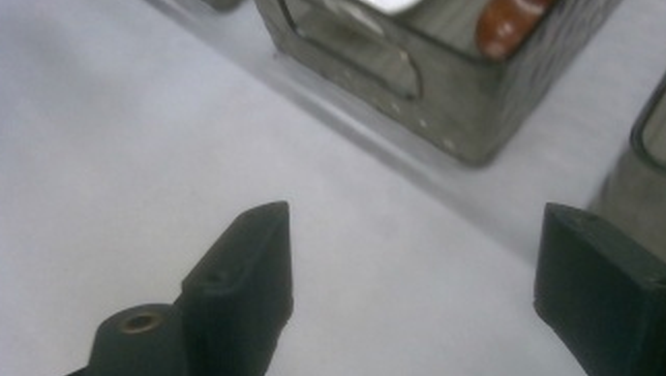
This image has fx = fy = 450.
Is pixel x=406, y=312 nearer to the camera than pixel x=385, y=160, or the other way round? Pixel x=406, y=312 is nearer the lens.
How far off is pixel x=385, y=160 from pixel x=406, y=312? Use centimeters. It comes to 7.8 centimetres.
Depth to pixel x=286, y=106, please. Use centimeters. I'd say 25.8 centimetres.
